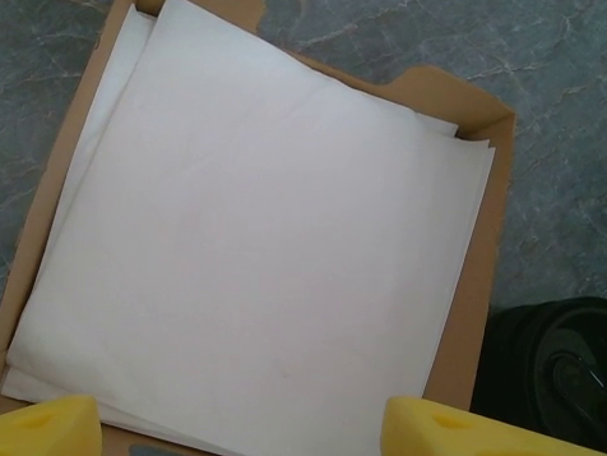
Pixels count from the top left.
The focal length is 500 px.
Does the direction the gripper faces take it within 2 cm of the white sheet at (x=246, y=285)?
no
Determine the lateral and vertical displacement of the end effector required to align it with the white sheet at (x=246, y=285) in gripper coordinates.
right: 0.3 cm / down: 5.9 cm
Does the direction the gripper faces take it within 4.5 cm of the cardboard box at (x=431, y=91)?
no
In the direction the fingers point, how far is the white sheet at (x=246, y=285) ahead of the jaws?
14.2 cm
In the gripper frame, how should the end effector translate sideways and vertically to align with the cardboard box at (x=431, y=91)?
right: 10.2 cm / up: 2.3 cm
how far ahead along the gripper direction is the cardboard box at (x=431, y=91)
20.6 cm
